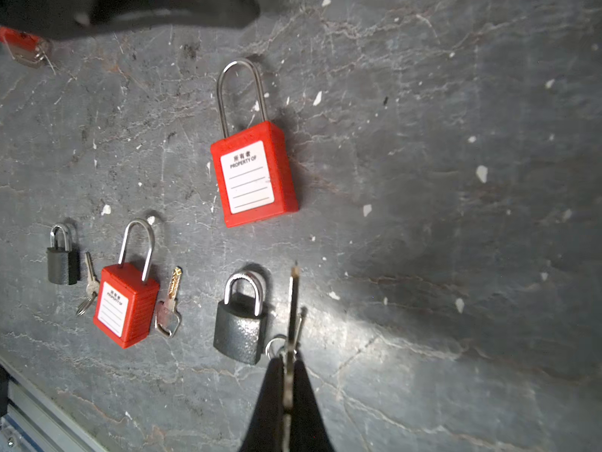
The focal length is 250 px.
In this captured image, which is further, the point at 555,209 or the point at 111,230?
the point at 111,230

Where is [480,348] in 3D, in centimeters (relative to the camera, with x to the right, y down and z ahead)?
(8.2, 5.3, 12.2)

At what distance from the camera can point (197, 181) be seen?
0.17m

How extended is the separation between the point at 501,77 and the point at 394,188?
0.06 m

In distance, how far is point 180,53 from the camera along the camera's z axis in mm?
167

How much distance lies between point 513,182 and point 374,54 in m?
0.08

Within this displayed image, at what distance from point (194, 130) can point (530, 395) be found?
0.22m

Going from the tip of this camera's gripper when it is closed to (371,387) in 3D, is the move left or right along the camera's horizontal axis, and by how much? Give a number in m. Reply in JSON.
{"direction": "right", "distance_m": 0.044}

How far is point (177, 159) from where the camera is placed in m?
0.17

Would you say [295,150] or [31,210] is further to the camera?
[31,210]

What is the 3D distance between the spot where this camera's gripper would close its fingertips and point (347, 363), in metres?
0.06

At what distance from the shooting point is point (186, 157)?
17.1cm

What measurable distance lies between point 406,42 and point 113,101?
20.8 centimetres

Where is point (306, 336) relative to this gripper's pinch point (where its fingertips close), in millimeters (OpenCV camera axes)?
(9, 10, 56)

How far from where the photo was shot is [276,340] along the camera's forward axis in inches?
6.15

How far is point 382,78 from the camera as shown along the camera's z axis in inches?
5.02

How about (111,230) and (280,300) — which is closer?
(280,300)

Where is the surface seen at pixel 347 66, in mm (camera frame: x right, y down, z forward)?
(24, -77, 133)

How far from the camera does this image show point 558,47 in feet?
0.35

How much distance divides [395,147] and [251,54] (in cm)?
9.9

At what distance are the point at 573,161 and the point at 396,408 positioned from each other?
0.425 feet

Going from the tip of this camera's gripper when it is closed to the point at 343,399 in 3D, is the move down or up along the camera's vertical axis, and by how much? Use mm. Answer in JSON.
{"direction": "down", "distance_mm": 41}

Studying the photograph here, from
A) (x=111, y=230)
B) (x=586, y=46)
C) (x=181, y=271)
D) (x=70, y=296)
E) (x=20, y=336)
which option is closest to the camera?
(x=586, y=46)

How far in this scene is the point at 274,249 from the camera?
154 mm

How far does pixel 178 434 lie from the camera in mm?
191

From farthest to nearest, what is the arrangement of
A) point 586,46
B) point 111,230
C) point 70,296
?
point 70,296 > point 111,230 > point 586,46

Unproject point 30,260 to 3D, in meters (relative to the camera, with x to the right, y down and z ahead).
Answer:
(-0.281, 0.033, 0.248)
